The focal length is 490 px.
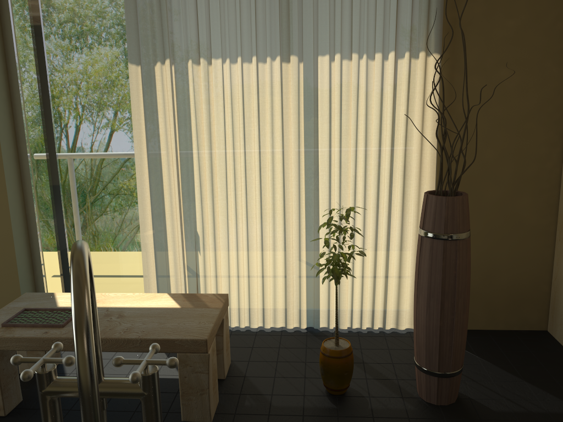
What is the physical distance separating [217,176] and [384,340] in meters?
1.38

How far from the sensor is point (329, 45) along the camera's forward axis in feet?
8.74

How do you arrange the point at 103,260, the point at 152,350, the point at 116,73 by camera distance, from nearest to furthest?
the point at 152,350 → the point at 116,73 → the point at 103,260

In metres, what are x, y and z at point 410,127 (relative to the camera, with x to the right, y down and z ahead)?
(0.72, -0.42, 2.71)

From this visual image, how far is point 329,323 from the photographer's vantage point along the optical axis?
2.98 metres

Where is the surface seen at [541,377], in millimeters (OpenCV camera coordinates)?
(1301, 873, 2441)

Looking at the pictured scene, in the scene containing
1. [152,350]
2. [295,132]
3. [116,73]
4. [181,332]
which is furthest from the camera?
[116,73]

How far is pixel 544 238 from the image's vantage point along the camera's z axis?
2.83m

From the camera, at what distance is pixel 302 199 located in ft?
9.30

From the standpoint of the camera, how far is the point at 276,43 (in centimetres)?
269

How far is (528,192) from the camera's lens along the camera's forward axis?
2784 millimetres

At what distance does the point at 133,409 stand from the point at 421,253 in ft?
4.93

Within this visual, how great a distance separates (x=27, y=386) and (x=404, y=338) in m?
2.06

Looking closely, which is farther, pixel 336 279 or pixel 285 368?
pixel 285 368

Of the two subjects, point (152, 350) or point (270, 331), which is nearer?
point (152, 350)

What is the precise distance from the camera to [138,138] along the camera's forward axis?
2.84 meters

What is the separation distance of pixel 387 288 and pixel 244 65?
154cm

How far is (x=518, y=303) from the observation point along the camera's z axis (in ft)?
9.58

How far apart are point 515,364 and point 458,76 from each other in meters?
1.57

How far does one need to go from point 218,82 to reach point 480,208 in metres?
1.67

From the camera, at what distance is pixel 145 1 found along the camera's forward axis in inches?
106

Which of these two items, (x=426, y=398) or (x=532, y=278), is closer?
(x=426, y=398)

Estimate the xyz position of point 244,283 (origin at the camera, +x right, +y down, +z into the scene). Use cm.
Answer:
(-22, 49, 299)
